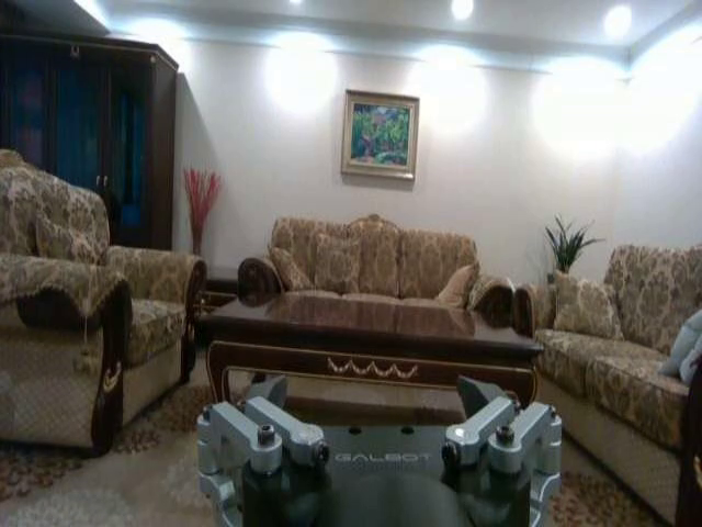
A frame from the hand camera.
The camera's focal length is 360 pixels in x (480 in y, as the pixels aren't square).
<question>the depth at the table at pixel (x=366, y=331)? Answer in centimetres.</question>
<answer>About 175.1 cm.</answer>
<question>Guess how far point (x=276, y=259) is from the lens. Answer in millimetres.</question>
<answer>About 3032 mm from the camera.</answer>
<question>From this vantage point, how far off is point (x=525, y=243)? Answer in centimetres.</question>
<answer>Maybe 376.2 cm.</answer>
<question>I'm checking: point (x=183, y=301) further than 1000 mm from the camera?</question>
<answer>yes</answer>
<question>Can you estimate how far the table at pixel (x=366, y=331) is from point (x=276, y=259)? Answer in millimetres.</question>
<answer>Straight line: 1499 mm.</answer>
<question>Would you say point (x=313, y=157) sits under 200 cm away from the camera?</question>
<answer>no</answer>
